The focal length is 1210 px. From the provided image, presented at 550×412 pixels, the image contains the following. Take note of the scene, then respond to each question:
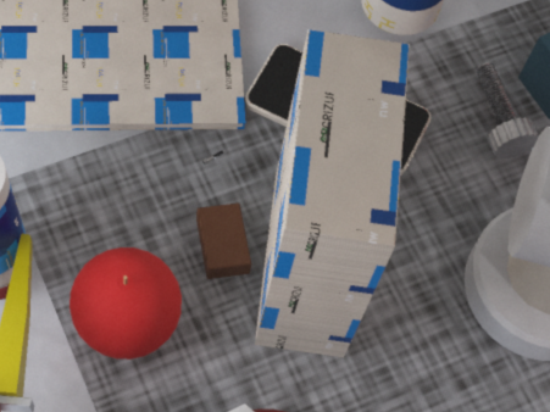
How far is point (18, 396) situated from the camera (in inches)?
30.40

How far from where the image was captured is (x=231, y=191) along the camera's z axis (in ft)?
3.168

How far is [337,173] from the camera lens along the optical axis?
0.750 meters

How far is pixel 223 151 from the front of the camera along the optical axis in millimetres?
981

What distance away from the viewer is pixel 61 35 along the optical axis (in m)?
1.003

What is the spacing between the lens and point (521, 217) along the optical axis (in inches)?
32.85

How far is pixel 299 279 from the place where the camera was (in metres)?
0.793
